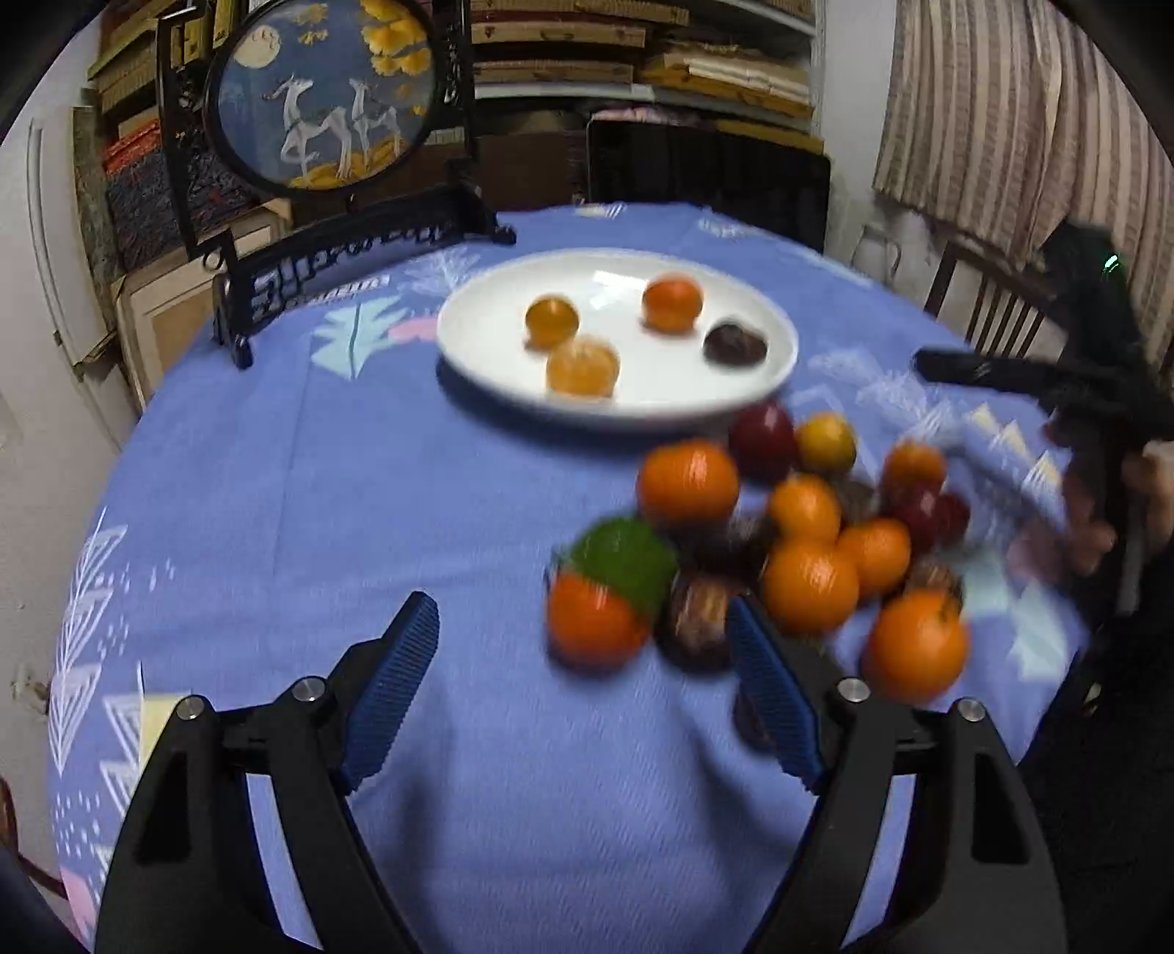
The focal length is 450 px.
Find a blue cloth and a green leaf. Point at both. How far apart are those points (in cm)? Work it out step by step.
Blue cloth: pixel (279, 505), depth: about 21.1 cm
Green leaf: pixel (621, 555), depth: about 15.2 cm
Difference in the image plane: about 18.2 cm
Depth difference = 21.1 - 15.2 = 5.9 cm
Total distance = sqrt(difference in the image plane^2 + depth difference^2) = sqrt(18.2^2 + 5.9^2) = 19.1 cm
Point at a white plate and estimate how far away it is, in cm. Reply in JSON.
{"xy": [666, 382], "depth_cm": 28.7}
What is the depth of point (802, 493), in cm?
18.2
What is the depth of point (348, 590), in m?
0.177
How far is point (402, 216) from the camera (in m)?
0.474
